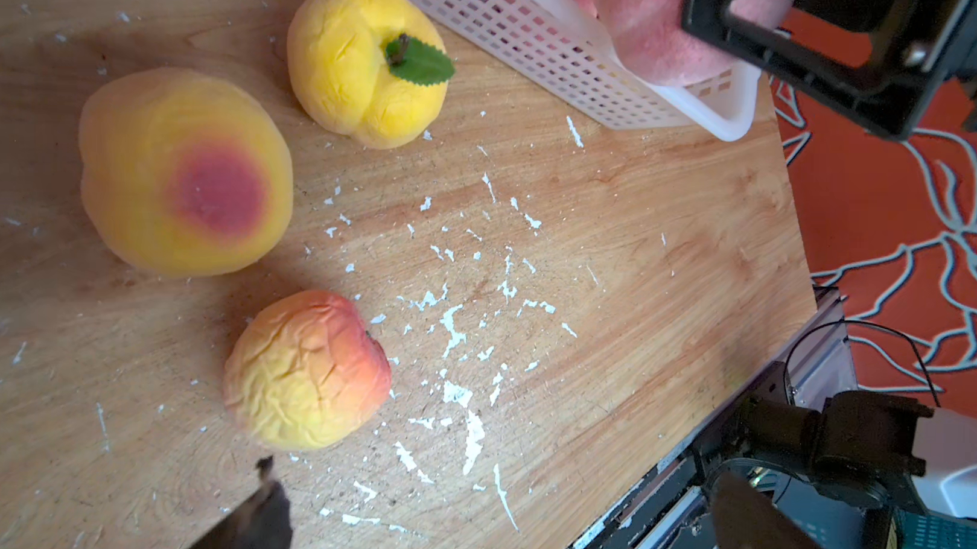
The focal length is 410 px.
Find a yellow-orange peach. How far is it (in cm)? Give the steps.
Location: (307, 367)
Edge pixels: (261, 311), (342, 437)
Size in pixels = √((342 - 261)² + (437 - 311)²) = 150 px
Actual size ≈ 6.4 cm
Distance from the camera = focal length × actual size / size in pixels = 410 × 6.4 / 150 = 17.5 cm
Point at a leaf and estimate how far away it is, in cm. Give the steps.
Location: (419, 63)
Edge pixels: (385, 48), (450, 78)
Size in pixels = √((450 - 385)² + (78 - 48)²) = 72 px
Actual size ≈ 3.6 cm
Distance from the camera = focal length × actual size / size in pixels = 410 × 3.6 / 72 = 20.5 cm
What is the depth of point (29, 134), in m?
0.18
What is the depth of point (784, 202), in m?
0.54
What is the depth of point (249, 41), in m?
0.22
